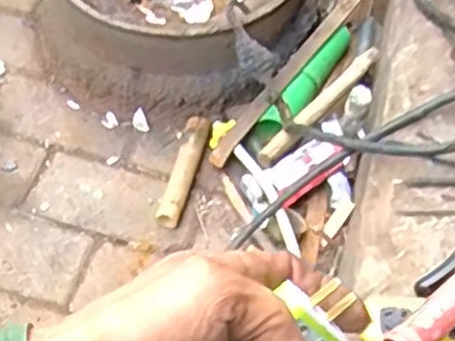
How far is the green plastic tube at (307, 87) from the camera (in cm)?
105.8
